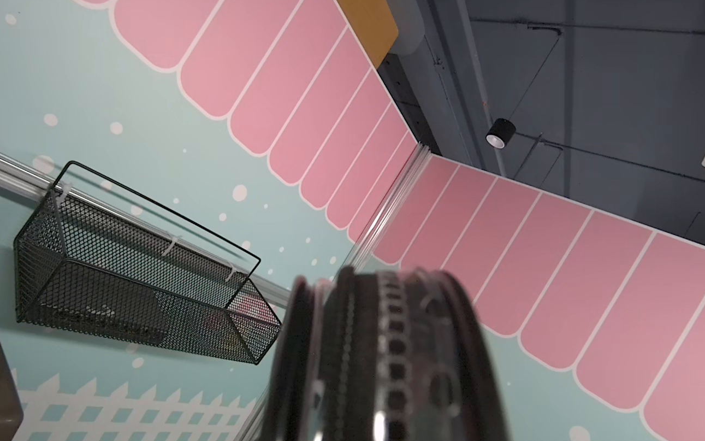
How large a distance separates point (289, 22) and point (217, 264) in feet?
1.38

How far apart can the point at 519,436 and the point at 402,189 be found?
59.5 cm

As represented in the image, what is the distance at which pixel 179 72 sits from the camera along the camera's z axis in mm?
549

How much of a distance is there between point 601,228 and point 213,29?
2.581 feet

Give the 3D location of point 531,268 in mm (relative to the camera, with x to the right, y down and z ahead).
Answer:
(374, 99, 797)

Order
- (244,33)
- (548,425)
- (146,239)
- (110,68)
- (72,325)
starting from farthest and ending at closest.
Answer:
(548,425) > (244,33) > (146,239) > (110,68) > (72,325)

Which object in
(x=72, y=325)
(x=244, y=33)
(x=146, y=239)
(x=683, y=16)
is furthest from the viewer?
(x=683, y=16)

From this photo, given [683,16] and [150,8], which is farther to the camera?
[683,16]

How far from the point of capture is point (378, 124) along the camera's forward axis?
914 mm

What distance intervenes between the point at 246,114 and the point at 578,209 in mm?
691

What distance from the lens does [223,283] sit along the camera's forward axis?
27.15 inches

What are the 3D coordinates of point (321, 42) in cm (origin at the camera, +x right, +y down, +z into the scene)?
(-6.2, -31.1, 71.9)

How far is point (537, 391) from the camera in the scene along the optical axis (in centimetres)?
69.9

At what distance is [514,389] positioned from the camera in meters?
0.72

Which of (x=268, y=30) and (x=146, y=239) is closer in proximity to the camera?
(x=146, y=239)

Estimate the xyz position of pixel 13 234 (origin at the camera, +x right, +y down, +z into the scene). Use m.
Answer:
(-0.450, 0.018, 0.453)

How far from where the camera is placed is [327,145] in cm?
81.7

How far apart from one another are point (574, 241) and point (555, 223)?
5.0cm

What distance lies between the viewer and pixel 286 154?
745 mm

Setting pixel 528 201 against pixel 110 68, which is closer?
pixel 110 68

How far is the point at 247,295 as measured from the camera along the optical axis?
0.73 m

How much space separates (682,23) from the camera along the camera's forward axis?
7.834ft

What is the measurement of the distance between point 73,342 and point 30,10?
1.449ft
